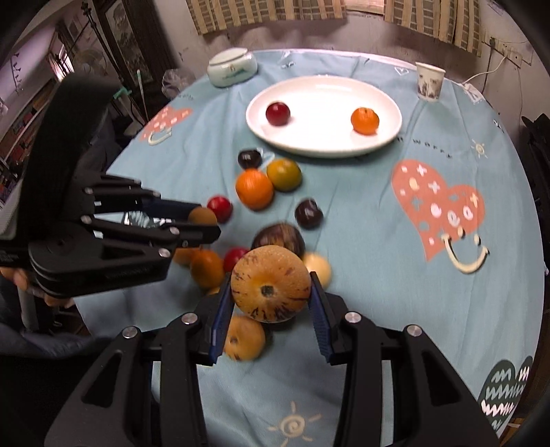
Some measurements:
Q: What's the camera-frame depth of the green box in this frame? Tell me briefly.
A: There isn't a green box in this view.
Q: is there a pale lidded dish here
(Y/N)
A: Y
